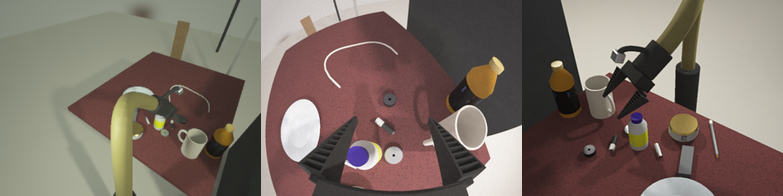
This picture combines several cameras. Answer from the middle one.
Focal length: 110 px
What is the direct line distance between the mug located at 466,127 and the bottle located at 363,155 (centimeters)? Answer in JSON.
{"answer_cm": 21.5}
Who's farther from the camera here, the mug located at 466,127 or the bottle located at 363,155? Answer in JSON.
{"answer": "mug"}
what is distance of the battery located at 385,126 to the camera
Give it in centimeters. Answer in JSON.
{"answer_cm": 23.4}
